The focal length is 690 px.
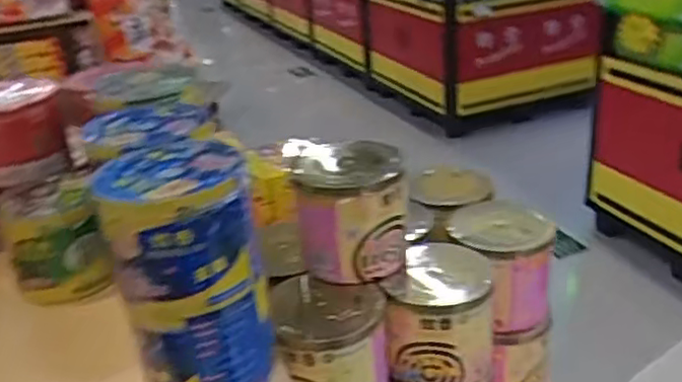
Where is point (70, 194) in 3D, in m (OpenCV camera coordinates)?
(-0.334, 0.004, 0.852)

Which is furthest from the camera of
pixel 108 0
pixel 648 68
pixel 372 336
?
pixel 108 0

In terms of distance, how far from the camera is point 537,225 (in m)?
0.876

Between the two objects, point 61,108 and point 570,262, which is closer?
point 61,108

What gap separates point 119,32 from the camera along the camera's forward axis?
2.634m

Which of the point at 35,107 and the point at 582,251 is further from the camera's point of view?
the point at 582,251

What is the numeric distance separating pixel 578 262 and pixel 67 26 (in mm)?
2138

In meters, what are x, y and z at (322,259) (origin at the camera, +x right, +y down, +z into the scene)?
(-0.022, 0.082, 0.810)

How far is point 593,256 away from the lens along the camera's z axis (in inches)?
103.63

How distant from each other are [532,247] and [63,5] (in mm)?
2374

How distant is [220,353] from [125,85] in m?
0.372

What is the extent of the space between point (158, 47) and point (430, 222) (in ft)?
7.115

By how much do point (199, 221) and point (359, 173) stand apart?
0.954 ft

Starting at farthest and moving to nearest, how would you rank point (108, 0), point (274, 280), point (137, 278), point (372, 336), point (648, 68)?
point (108, 0)
point (648, 68)
point (274, 280)
point (372, 336)
point (137, 278)

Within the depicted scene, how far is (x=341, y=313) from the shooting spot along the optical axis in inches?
30.13

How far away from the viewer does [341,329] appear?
0.743m

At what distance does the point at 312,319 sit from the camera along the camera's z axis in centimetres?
76.1

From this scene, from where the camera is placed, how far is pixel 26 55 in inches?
96.16

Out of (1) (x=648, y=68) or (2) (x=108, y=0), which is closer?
(1) (x=648, y=68)

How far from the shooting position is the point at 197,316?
0.599 metres

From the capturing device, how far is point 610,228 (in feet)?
8.949

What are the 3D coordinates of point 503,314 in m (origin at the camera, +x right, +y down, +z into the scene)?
(0.214, 0.162, 0.897)

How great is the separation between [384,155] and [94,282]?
38.9cm
